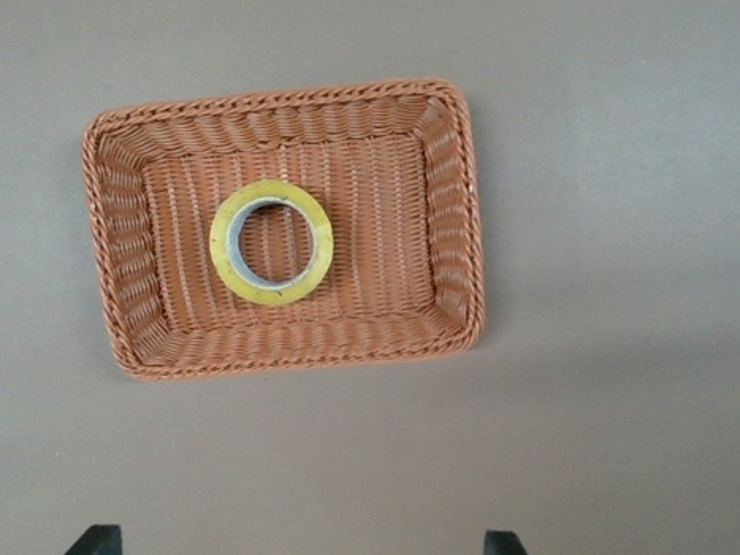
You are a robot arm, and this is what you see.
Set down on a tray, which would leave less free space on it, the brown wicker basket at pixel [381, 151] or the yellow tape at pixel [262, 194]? the brown wicker basket
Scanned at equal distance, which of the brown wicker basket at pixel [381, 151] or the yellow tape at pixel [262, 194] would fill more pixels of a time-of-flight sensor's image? the brown wicker basket
